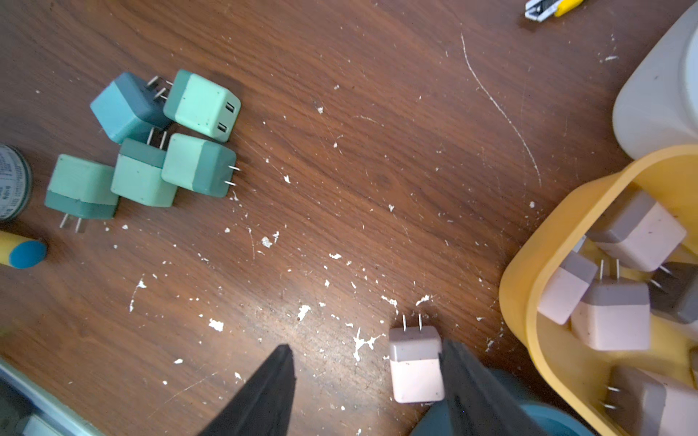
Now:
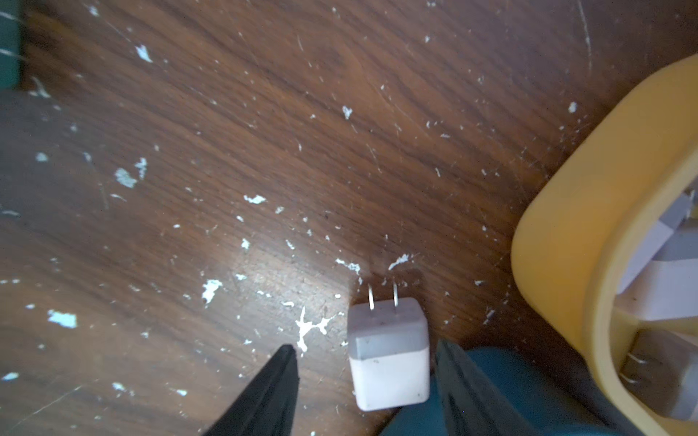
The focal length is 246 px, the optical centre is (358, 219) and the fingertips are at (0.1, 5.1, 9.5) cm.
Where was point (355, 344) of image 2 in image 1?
[393, 350]
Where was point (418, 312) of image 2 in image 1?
[435, 333]
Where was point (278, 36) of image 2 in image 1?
[355, 169]
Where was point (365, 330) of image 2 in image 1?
[400, 341]
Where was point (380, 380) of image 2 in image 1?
[410, 378]
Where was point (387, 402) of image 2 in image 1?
[415, 397]
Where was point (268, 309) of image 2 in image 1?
[337, 328]
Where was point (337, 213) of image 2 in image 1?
[383, 266]
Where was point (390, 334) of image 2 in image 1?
[416, 344]
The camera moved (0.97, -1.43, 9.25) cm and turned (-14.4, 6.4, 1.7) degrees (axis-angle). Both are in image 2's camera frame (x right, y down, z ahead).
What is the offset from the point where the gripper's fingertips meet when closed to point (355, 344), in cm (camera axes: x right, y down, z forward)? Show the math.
In image 1: (393, 350)
Lens distortion: small
Without the rotation = (393, 350) rotated by (14.4, -6.4, -1.7) degrees = (366, 277)
Disparity in y = 277 - 344 = -67 px
Pixels from centre = 277 - 219 = 58 px
Depth = (focal length × move down - pixels from centre × move ahead) / disparity = (246 × (-1.43) - 58 × 9.25) / (-67) = (-351.78 - 536.5) / (-67) = -888.28 / (-67) = 13.3 cm
Right of the camera ≈ -0.2 cm
Down from the camera ≈ 6.3 cm
Offset = (right, down, depth) - fingertips = (-0.2, 6.3, 13.3) - (0.1, 5.1, 9.5) = (-0.3, 1.2, 3.8) cm
Between the fingers? no
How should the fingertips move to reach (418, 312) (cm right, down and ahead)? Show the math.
In image 1: (435, 333)
Lens distortion: small
Without the rotation = (435, 333) rotated by (14.4, -6.4, -1.7) degrees = (403, 261)
Disparity in y = 261 - 312 = -51 px
Pixels from centre = 261 - 219 = 42 px
Depth = (focal length × move down - pixels from centre × move ahead) / disparity = (246 × (-1.43) - 42 × 9.25) / (-51) = (-351.78 - 388.5) / (-51) = -740.28 / (-51) = 14.5 cm
Right of the camera ≈ 3.5 cm
Down from the camera ≈ 5.1 cm
Offset = (right, down, depth) - fingertips = (3.5, 5.1, 14.5) - (0.1, 5.1, 9.5) = (3.4, 0.0, 5.0) cm
Between the fingers? no
